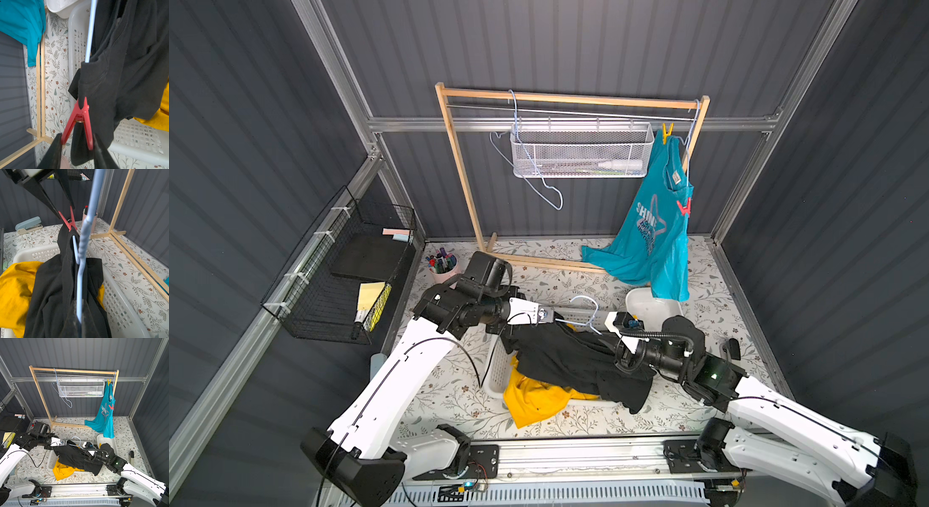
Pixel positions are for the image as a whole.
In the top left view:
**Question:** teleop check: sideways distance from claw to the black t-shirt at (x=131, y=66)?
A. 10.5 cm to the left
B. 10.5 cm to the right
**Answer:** B. 10.5 cm to the right

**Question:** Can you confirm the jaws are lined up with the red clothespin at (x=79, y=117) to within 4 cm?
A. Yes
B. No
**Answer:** A. Yes

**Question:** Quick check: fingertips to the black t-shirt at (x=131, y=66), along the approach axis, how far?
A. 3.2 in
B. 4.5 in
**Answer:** B. 4.5 in

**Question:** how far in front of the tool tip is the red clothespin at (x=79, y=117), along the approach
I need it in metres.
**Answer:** 0.008 m

